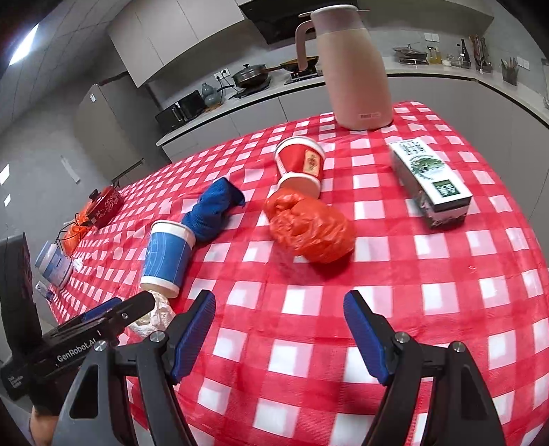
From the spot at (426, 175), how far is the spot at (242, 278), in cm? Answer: about 23.5 cm
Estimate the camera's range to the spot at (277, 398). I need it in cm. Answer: about 12.9 cm
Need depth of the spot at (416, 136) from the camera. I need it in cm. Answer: about 30.2 cm
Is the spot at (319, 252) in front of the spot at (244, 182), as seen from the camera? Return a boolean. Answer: true
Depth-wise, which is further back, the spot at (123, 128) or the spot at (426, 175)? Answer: the spot at (123, 128)
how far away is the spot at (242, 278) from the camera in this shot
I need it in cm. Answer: about 23.2 cm
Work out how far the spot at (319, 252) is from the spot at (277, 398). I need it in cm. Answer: about 12.9 cm
